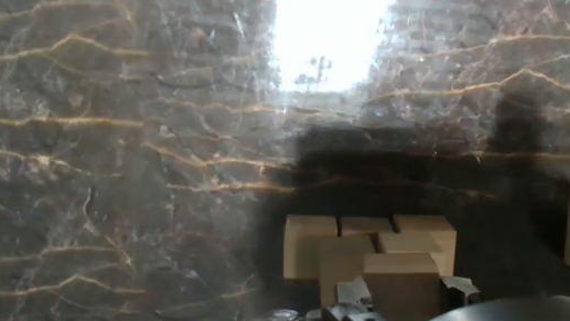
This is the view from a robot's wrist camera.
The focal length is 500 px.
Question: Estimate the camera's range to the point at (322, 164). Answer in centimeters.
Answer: 30.0

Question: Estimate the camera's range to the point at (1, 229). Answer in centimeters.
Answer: 32.2

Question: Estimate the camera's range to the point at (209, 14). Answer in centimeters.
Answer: 29.1

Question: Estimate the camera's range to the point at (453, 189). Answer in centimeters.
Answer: 29.6

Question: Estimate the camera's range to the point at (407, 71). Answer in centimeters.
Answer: 28.7

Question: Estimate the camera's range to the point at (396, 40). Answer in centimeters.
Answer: 28.5

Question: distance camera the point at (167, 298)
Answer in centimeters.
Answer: 32.2

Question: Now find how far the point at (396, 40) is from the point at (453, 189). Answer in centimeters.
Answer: 9.4

